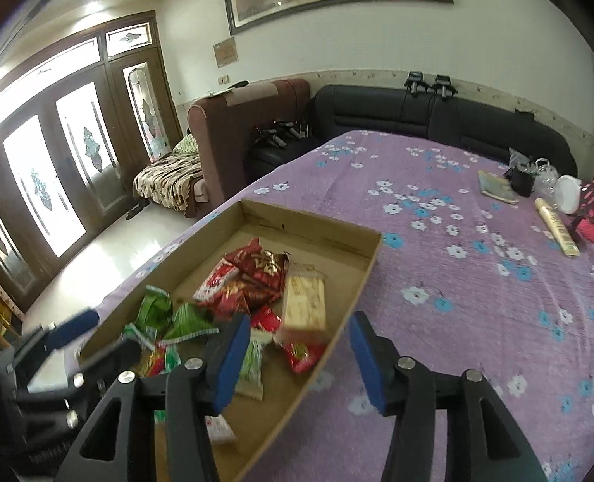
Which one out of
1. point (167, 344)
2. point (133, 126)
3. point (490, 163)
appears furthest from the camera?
point (133, 126)

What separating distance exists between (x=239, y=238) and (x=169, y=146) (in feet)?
10.580

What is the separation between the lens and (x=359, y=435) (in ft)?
0.411

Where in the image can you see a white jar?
(569,192)

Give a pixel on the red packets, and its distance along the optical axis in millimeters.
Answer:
(259, 272), 235 millimeters

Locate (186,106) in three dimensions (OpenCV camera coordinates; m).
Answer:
(-1.444, -1.786, 2.520)

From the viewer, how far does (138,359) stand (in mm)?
107

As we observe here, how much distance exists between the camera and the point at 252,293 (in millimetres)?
210

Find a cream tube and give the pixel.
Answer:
(557, 225)

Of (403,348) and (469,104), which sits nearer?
(403,348)

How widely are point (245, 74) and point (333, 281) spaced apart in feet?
7.804

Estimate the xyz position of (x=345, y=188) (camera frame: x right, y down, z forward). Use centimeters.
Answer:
(8.1, -8.9, 38.7)

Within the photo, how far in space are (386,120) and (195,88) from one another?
7.712ft

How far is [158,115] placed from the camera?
7.974ft

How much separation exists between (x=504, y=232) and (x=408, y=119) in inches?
47.85

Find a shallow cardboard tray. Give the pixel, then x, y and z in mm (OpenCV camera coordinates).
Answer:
(309, 229), at (15, -14, 286)

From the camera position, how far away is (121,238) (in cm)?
190.3

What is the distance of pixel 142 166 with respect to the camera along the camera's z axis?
2458 millimetres

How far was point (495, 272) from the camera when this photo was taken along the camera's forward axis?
0.211 meters

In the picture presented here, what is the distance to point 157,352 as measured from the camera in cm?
17.2

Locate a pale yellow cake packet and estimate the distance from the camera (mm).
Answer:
(303, 299), 204 mm

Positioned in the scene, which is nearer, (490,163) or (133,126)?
(490,163)
